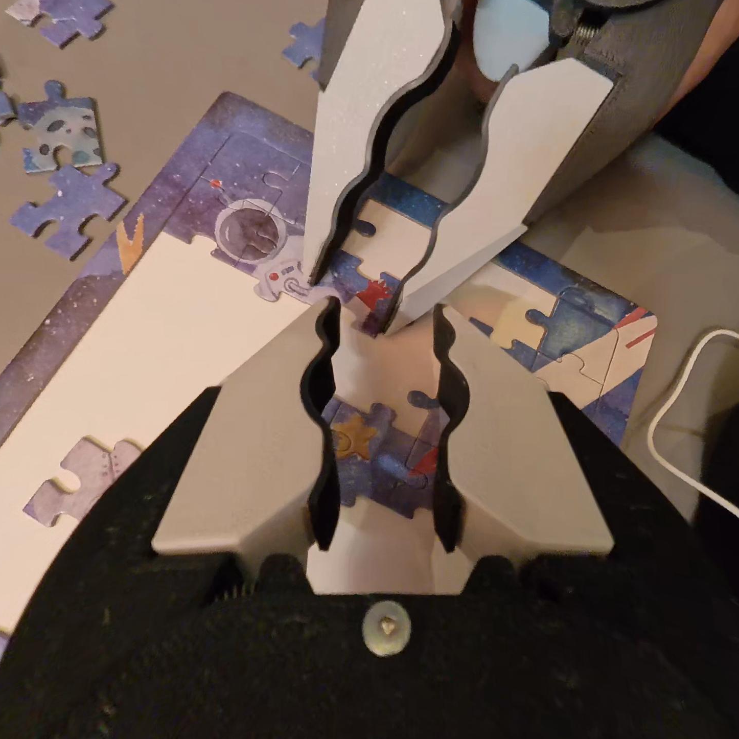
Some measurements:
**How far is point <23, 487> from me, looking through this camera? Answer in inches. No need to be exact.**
about 6 in

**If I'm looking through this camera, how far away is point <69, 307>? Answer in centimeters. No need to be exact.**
about 16 cm

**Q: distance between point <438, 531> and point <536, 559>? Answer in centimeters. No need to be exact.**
about 9 cm

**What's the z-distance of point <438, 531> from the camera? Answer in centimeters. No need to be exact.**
about 15 cm

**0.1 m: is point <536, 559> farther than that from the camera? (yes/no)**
no

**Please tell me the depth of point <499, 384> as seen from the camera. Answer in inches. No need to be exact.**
about 4 in

